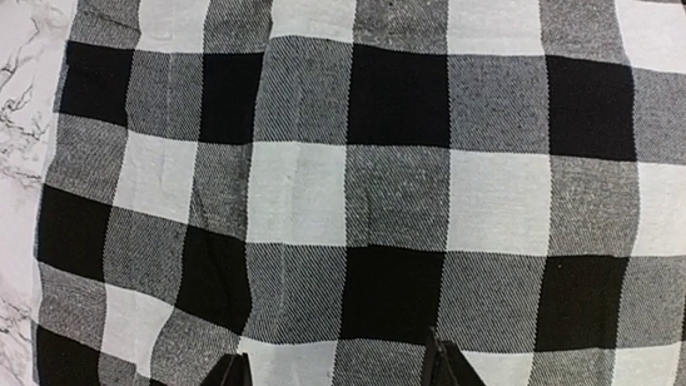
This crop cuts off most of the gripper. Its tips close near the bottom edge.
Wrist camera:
Robot self-check: advance 20 cm in gripper direction; still short of the cloth at 379,100? Write 1 for yes and 0 for no.
0
How far is the cloth at 379,100 laterally from where the fingertips are (cm)? Answer in a sentence.
To be in line with the cloth at 379,100, the fingertips should slide 2.1 cm to the right.
Determine the vertical component, in the gripper camera image, of the cloth at 379,100's offset from the gripper's pointing line. Use cm. Answer in a sentence.
To bring the jaws onto the cloth at 379,100 vertically in the wrist view, the gripper should travel 3.5 cm up.
